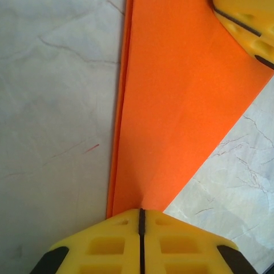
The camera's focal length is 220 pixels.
[request] Looking at this frame, how far are the fingertips from the orange paper at (180,97)?
[reply] Close to 2 in.
